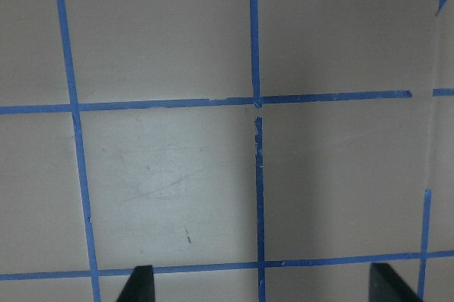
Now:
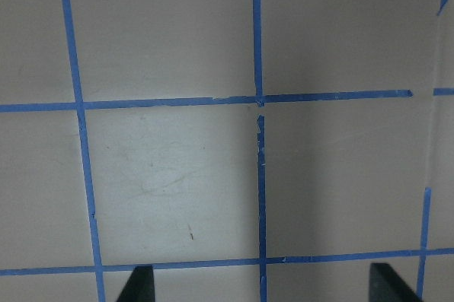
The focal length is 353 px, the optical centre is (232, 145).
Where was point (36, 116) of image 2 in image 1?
[30, 118]
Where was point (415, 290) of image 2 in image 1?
[416, 291]
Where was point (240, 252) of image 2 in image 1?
[238, 255]
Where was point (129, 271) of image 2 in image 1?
[126, 275]
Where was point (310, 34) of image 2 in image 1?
[308, 35]
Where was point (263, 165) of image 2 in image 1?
[261, 167]
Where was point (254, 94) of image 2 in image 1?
[251, 95]
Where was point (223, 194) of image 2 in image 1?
[221, 197]
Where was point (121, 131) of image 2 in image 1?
[117, 134]
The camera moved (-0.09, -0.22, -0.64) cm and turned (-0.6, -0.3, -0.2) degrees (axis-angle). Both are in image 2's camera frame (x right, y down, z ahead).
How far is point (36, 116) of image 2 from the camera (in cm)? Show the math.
In image 1: (30, 118)
Lens distortion: small
Without the rotation = (30, 118) rotated by (0.6, 0.3, 0.2) degrees = (32, 114)
Shift in x = 32 − 36 = -4 px, too small to triangulate
Estimated depth ≈ 46.8 cm
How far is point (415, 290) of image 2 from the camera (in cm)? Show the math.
In image 1: (416, 291)
Lens distortion: small
Without the rotation = (416, 291) rotated by (0.6, 0.3, 0.2) degrees = (417, 288)
Shift in x = 417 − 415 = 2 px, too small to triangulate
Estimated depth ≈ 53.9 cm
